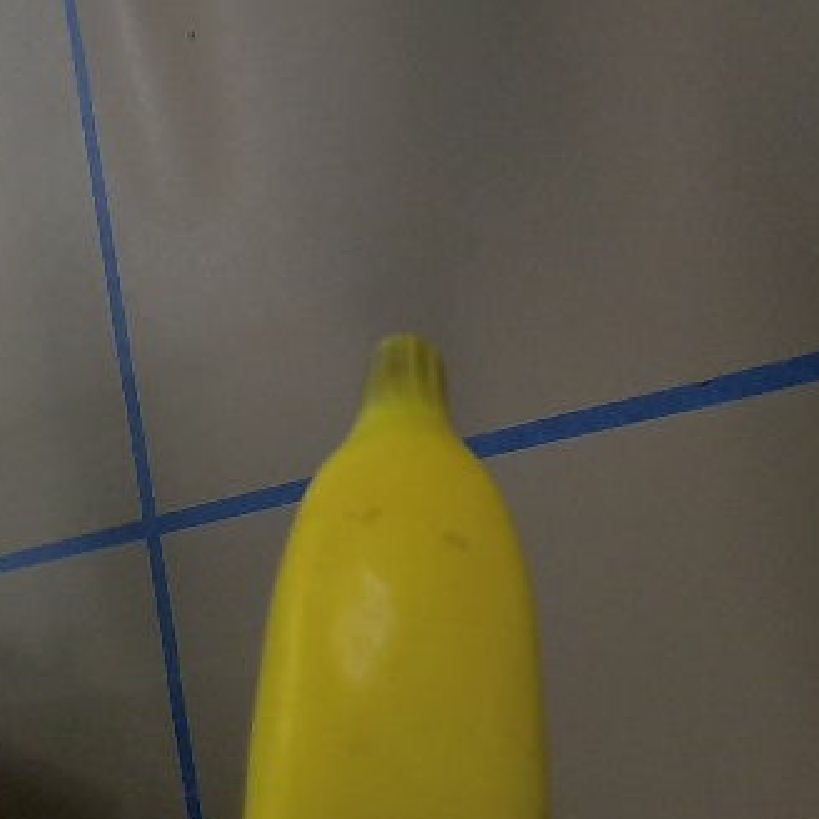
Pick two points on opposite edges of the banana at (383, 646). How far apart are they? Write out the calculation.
Physical size: about 3.3 cm
Endpoints: (265, 646), (538, 646)
Size in pixels = 538 - 265 = 273 px
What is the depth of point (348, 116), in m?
0.545
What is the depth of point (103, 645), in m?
0.640
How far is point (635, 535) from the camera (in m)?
0.447
